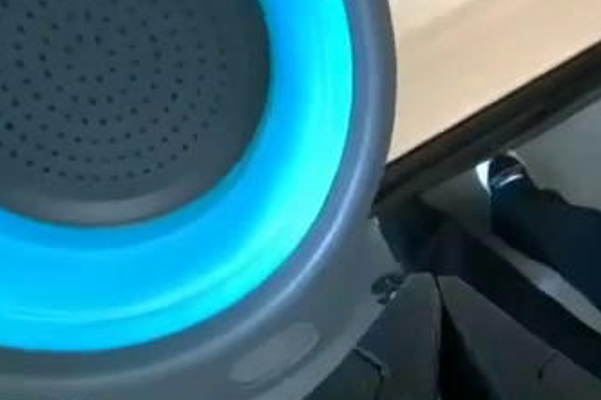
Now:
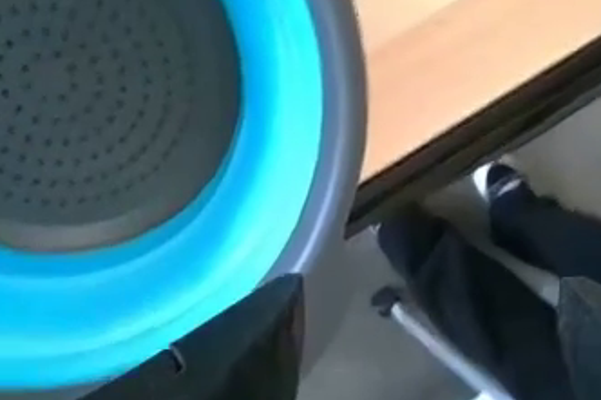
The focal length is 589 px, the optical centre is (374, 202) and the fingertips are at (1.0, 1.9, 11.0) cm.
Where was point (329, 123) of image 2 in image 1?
[359, 107]
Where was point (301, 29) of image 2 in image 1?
[334, 16]
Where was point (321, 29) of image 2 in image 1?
[354, 17]
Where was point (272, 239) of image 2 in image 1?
[301, 216]
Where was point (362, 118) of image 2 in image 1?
[391, 103]
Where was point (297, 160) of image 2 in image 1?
[325, 142]
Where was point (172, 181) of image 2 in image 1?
[202, 160]
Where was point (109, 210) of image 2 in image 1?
[142, 187]
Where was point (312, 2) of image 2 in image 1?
out of view
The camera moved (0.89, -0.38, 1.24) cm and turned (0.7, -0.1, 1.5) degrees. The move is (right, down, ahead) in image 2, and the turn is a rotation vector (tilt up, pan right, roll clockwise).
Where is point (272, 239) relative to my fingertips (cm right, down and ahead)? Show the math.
Match in image 1: (301, 216)
Lens distortion: small
With the camera's turn undone = (301, 216) rotated by (-0.7, 0.1, -1.5) degrees = (303, 225)
Parallax in x = 303 - 272 = 31 px
Pixels from centre = 303 - 374 = -71 px
Depth = (focal length * move right - pixels from centre * move ahead) / parallax = (589 * 0.89 - (-71) * 1.24) / 31 = (524.21 - (-88.04)) / 31 = 612.25 / 31 = 19.8 cm
Right of the camera = (x - centre x) * depth / focal length = (272 - 374) * 19.8 / 589 = -3.4 cm
Down from the camera = (y - centre y) * depth / focal length = (239 - 202) * 19.8 / 589 = 1.2 cm
Offset = (right, down, depth) - fingertips = (-3.4, 1.2, 19.8) - (1.0, 1.9, 11.0) = (-4.4, -0.7, 8.8) cm
Between the fingers? no
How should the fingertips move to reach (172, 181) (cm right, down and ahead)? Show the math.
Match in image 1: (202, 160)
Lens distortion: small
With the camera's turn undone = (202, 160) rotated by (-0.7, 0.1, -1.5) degrees = (202, 172)
Parallax in x = 202 - 172 = 30 px
Pixels from centre = 202 - 374 = -172 px
Depth = (focal length * move right - pixels from centre * move ahead) / parallax = (589 * 0.89 - (-172) * 1.24) / 30 = (524.21 - (-213.28)) / 30 = 737.49 / 30 = 24.6 cm
Right of the camera = (x - centre x) * depth / focal length = (172 - 374) * 24.6 / 589 = -8.4 cm
Down from the camera = (y - centre y) * depth / focal length = (181 - 202) * 24.6 / 589 = -0.9 cm
Offset = (right, down, depth) - fingertips = (-8.4, -0.9, 24.6) - (1.0, 1.9, 11.0) = (-9.4, -2.8, 13.6) cm
Between the fingers? no
